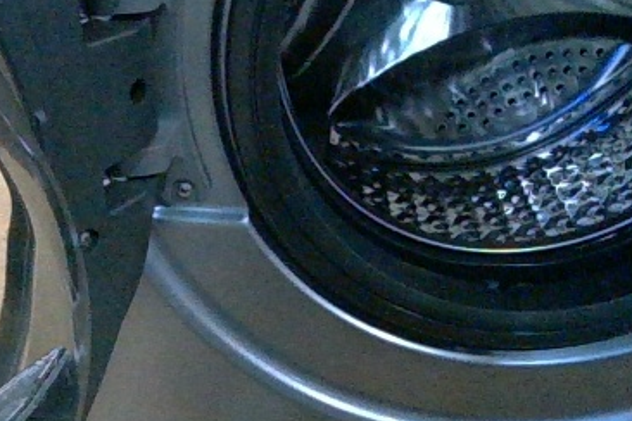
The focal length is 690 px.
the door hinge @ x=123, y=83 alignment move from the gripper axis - Left by 8.5 cm; down by 2.7 cm.
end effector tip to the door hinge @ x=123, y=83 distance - 25.3 cm.
